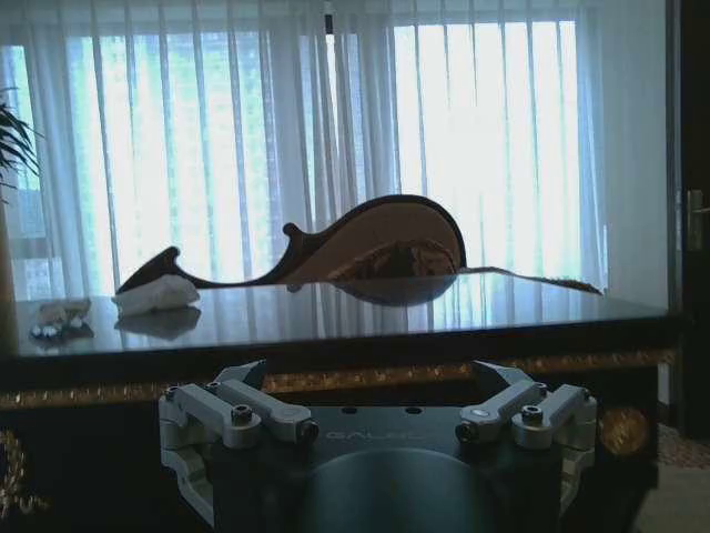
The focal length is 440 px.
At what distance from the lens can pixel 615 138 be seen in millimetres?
2065

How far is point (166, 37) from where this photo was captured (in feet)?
8.122

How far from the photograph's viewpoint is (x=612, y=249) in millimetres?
2137

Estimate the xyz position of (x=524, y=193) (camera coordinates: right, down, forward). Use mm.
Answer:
(1065, -457, 2647)

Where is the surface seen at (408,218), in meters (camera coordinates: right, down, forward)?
(0.265, -0.228, 1.966)

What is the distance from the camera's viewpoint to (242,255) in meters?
2.566

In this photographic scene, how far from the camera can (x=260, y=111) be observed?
8.311ft

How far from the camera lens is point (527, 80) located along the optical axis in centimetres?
262.6

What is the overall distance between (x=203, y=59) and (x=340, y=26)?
823mm

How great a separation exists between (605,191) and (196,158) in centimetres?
222.2

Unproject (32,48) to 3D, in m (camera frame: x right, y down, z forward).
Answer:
(-1.810, -1.255, 2.453)

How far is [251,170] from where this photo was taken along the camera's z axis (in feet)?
8.353

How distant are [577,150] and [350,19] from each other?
159.9cm

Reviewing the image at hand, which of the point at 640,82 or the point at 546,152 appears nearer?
the point at 640,82

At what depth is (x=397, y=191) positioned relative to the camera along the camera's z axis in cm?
261.2

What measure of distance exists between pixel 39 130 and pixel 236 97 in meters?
1.153

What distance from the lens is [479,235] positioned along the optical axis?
104.16 inches

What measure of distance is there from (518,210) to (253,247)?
1621 mm

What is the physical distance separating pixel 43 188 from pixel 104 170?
14.82 inches

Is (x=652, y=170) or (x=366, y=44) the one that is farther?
(x=366, y=44)

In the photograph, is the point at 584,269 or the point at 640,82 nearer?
the point at 640,82
